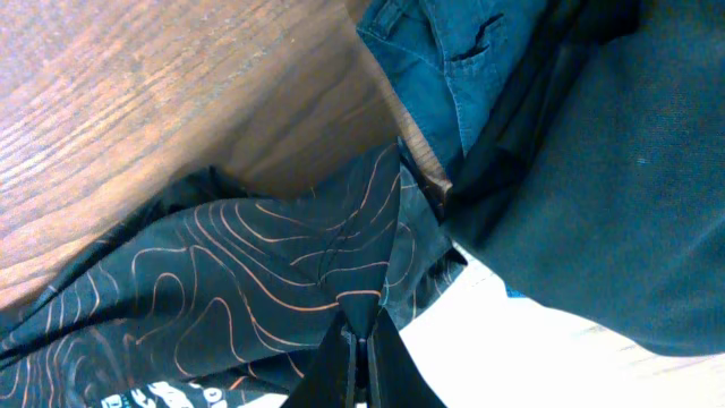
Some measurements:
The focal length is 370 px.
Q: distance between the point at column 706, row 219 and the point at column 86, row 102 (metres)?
That's roughly 0.352 metres.
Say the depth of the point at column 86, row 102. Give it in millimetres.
The camera is 253 millimetres from the point at column 86, row 102.
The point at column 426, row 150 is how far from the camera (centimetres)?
Around 24.6 centimetres.
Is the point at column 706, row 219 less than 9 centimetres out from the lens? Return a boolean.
False
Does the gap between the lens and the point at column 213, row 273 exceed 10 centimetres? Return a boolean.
True
